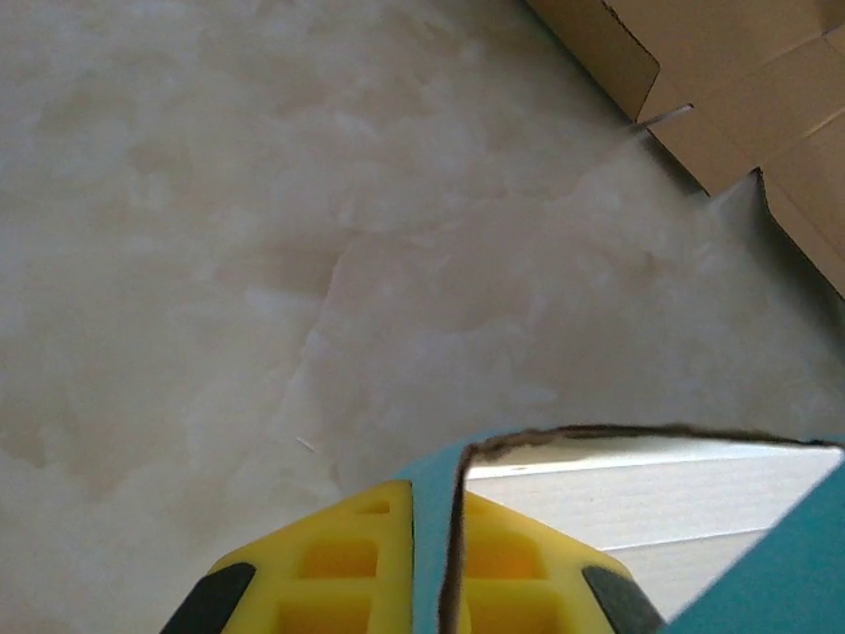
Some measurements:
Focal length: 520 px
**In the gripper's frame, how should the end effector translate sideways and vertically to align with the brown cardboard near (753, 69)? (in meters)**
0.196 meters to the right and 0.073 meters up

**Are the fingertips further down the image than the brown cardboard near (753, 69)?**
yes

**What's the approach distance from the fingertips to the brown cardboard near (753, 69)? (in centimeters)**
~26.8 centimeters

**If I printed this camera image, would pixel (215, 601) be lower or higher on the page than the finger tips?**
lower

